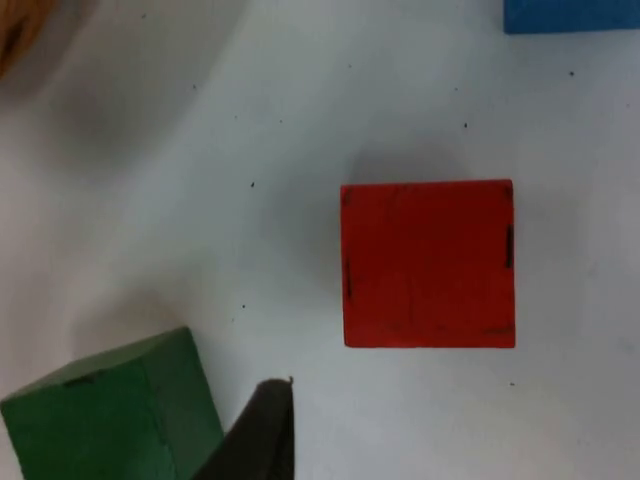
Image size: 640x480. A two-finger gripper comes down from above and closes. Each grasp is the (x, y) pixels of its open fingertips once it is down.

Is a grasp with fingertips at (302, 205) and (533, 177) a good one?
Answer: Yes

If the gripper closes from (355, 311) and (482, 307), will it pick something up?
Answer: No

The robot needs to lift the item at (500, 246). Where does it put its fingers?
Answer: [[313, 260], [526, 256]]

